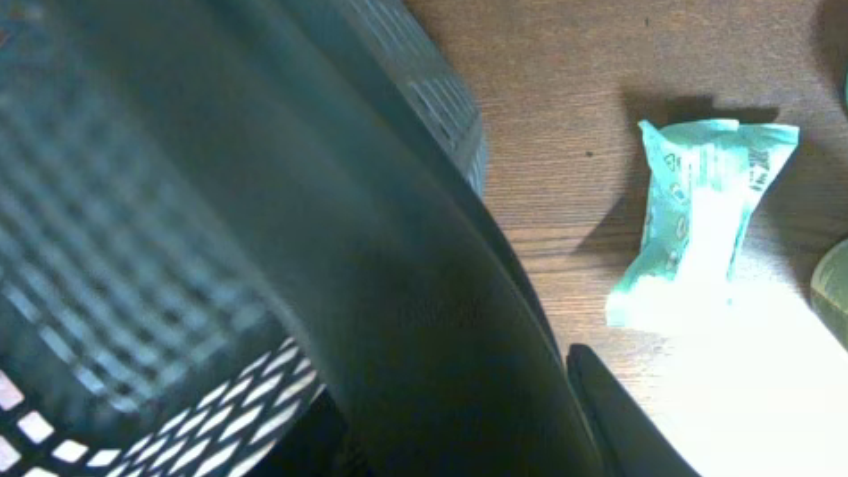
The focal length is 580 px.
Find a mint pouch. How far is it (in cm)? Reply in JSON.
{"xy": [718, 159], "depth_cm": 28.5}
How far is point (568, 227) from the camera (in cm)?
34.0
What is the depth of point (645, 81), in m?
0.318
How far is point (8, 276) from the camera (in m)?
0.371
